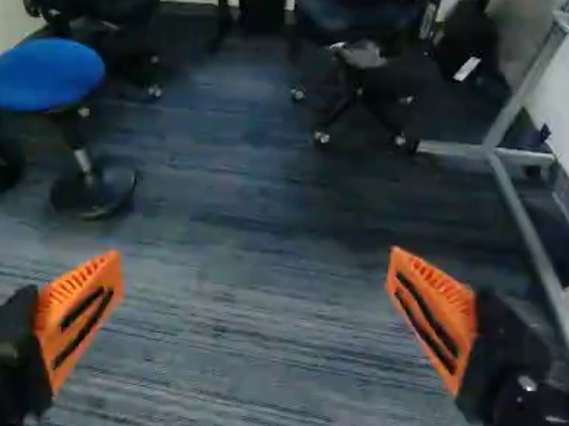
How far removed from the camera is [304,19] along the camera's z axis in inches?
54.04

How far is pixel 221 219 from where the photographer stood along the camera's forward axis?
51.83 inches

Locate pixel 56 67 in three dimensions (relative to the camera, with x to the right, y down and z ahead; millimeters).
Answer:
(-662, -419, 911)

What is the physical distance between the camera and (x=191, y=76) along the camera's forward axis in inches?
76.17

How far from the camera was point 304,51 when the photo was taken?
7.262ft

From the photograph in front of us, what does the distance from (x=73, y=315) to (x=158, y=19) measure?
2812 mm

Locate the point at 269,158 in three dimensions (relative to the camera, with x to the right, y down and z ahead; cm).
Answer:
(-7.2, -24.8, 154.8)

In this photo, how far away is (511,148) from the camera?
1.71 meters

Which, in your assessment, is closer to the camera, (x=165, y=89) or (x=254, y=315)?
(x=254, y=315)

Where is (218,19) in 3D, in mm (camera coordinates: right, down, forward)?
(-494, -1445, 2435)

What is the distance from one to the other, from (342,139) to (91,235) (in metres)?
1.16

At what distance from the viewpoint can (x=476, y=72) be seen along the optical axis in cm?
206.4

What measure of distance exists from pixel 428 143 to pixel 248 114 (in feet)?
2.78

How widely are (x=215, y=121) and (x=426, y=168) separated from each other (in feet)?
3.28

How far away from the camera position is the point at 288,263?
4.019ft

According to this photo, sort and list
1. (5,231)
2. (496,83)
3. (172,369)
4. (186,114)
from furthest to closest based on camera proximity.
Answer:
(496,83) > (186,114) > (5,231) > (172,369)

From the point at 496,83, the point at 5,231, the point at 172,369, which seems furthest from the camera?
the point at 496,83

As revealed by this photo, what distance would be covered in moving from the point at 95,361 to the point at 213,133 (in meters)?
1.05

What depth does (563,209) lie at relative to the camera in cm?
149.5

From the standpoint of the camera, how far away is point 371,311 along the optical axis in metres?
1.15

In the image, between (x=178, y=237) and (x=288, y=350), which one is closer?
(x=288, y=350)

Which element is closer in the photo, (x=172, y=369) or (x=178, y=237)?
(x=172, y=369)

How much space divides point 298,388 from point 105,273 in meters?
0.94
